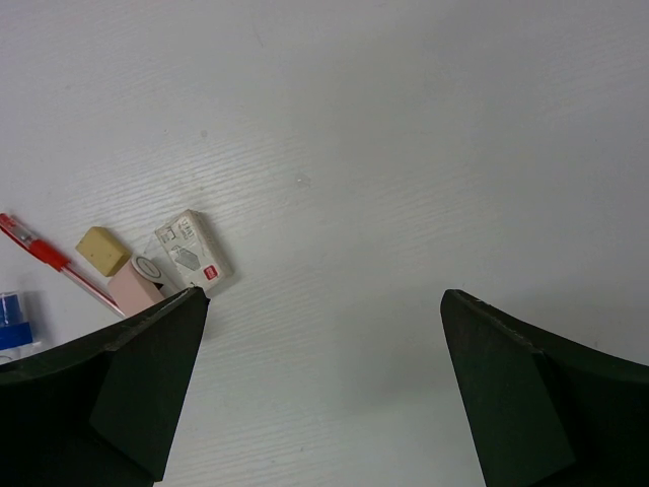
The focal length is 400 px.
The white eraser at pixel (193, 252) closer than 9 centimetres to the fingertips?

No

